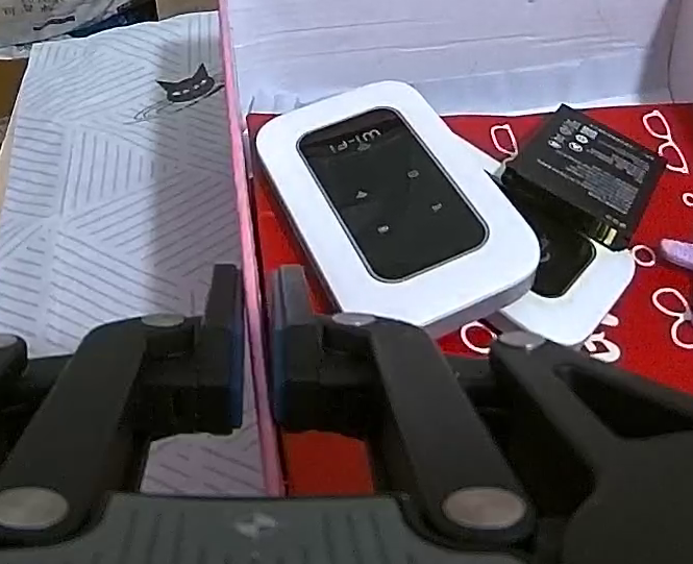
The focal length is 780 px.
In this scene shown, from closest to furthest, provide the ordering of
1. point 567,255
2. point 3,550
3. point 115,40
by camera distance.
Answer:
point 3,550
point 567,255
point 115,40

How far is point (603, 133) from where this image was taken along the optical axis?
277 mm

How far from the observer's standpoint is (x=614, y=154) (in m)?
0.269

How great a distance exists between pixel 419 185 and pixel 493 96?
10.6 centimetres

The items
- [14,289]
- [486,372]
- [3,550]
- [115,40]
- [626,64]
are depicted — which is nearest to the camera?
[3,550]

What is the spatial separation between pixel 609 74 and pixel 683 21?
0.041 m

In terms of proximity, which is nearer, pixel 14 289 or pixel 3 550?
pixel 3 550

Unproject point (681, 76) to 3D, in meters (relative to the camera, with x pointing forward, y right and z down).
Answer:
(0.314, 0.149, -0.083)

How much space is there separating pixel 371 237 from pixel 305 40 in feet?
0.341

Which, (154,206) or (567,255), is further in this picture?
(154,206)

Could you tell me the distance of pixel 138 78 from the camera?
0.338 m

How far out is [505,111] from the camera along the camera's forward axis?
31.3 centimetres

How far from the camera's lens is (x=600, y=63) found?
12.29 inches

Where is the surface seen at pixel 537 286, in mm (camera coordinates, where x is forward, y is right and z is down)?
(225, 56, 3)

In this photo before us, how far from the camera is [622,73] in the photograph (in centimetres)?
31.8

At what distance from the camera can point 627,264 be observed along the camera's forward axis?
0.785ft

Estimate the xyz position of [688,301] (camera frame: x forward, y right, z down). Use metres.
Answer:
(0.243, 0.113, 0.011)

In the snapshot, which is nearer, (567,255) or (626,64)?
(567,255)

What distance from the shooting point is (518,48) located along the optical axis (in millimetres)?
298

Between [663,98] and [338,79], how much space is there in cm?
15.1

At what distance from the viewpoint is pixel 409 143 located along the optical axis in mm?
235

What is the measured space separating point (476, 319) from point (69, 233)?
0.510 feet

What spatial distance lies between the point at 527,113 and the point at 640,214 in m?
0.087
